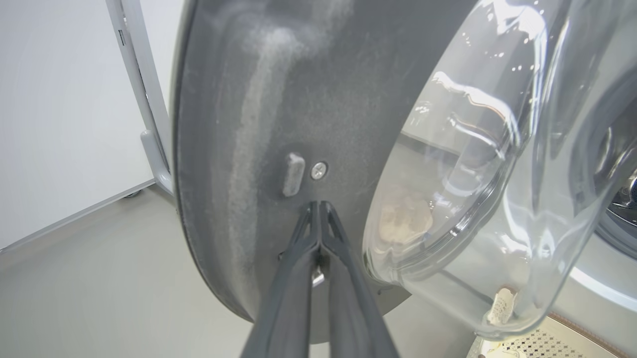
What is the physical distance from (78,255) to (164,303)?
0.323 metres

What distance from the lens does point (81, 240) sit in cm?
67.7

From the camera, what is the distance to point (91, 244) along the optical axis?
0.668 meters

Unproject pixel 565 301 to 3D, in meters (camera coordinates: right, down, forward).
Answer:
(0.435, 0.226, 0.407)

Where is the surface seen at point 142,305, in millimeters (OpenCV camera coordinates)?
(-395, 302, 542)

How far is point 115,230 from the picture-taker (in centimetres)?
71.3

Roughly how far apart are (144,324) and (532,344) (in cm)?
78.5

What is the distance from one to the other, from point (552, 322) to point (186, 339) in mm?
696

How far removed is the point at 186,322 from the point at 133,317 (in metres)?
0.124

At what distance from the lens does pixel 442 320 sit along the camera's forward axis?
21.02 inches

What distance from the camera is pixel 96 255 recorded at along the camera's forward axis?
0.640m

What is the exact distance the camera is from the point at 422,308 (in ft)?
1.826

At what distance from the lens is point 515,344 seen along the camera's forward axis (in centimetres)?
46.2

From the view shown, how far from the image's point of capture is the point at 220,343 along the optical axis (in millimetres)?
479

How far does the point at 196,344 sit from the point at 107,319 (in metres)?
0.220

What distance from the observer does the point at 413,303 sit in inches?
22.34

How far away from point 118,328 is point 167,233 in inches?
10.37

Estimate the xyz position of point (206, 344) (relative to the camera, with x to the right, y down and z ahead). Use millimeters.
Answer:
(-220, 341, 476)
